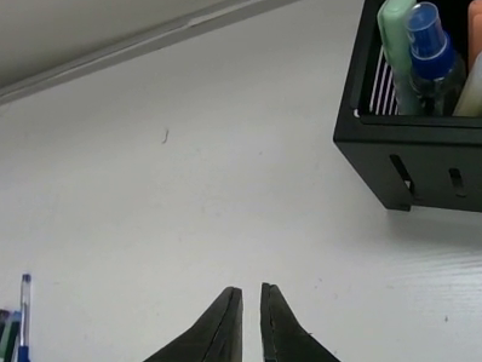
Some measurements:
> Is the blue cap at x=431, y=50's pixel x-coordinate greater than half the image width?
yes
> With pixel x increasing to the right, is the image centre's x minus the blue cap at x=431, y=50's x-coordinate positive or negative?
negative
